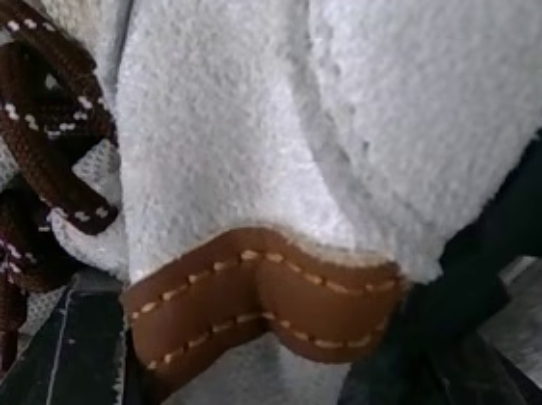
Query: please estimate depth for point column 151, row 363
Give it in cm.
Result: 7.1
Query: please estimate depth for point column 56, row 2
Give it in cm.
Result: 9.0
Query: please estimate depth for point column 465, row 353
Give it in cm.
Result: 8.0
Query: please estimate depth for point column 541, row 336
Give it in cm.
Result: 9.5
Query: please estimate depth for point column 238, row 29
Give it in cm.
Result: 6.3
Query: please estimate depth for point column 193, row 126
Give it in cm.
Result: 6.5
